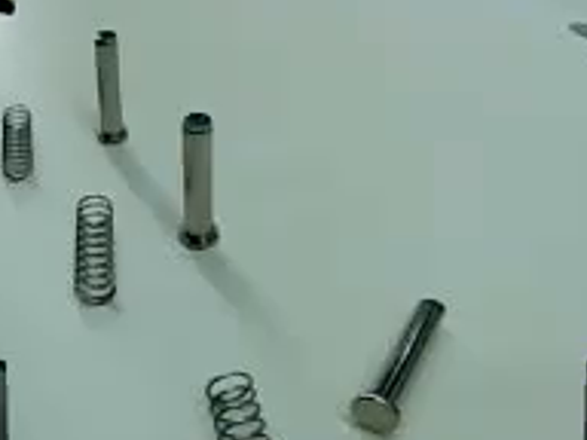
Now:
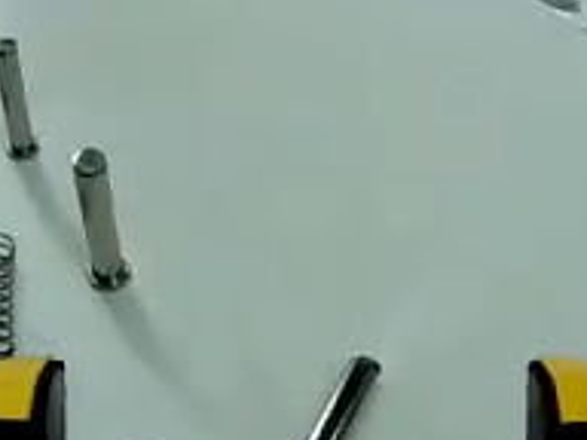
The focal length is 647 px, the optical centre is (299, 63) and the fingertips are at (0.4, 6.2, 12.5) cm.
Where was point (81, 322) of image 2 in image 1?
[171, 274]
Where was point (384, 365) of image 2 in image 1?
[447, 311]
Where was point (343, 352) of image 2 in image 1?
[411, 299]
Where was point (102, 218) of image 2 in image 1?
[203, 177]
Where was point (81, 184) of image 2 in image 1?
[187, 144]
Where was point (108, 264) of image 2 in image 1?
[199, 226]
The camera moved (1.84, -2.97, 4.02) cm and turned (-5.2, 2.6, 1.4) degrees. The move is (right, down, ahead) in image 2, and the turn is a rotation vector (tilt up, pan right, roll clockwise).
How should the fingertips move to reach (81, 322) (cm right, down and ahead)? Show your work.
In image 1: (171, 274)
Lens distortion: too large to triangulate
Depth ≈ 20.6 cm
Right of the camera ≈ -7.7 cm
Down from the camera ≈ 9.1 cm
Offset = (right, down, depth) - fingertips = (-7.7, 9.1, 20.6) - (0.4, 6.2, 12.5) = (-8.1, 2.9, 8.1) cm
Is that point where the fingertips would close? no
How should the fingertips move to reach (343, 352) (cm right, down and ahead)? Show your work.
In image 1: (411, 299)
Lens distortion: large, but it has little effect on this depth
Corrected for the turn = (411, 299) rotated by (5.2, -2.6, -1.4) degrees = (383, 231)
Parallax in y = 231 - 352 = -121 px
Pixels from centre = 231 - 63 = 168 px
Depth = (focal length · move down - pixels from centre · move ahead) / parallax = (647 · (-2.97) - 168 · 4.02) / (-121) = (-1921.59 - 675.36) / (-121) = -2596.95 / (-121) = 21.5 cm
Right of the camera ≈ 1.6 cm
Down from the camera ≈ 10.4 cm
Offset = (right, down, depth) - fingertips = (1.6, 10.4, 21.5) - (0.4, 6.2, 12.5) = (1.2, 4.2, 9.0) cm
Is that point where the fingertips would close? no
